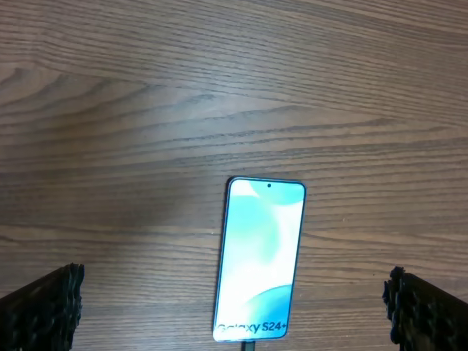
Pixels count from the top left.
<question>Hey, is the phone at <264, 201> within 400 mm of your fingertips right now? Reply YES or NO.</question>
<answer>YES</answer>
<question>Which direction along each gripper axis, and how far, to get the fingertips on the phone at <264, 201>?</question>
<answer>25 mm to the right / 83 mm down / 185 mm forward</answer>
